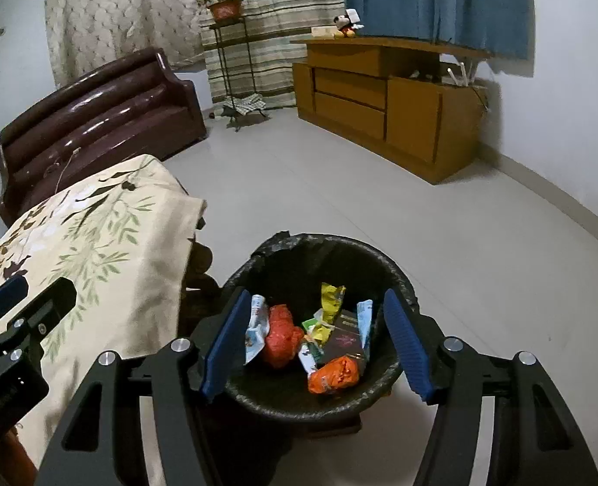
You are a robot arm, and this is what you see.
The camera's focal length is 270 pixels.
1. Has pixel (391,107) got more than 70 cm of space between it and the camera? (Y/N)
Y.
2. Report the depth value at pixel (510,148).
About 111.7 cm.
3. How much farther off is pixel (492,99) than pixel (518,235)?
About 17.5 cm.
4. What's the length of the vector from pixel (492,99) to pixel (465,165)?
About 45.0 cm.
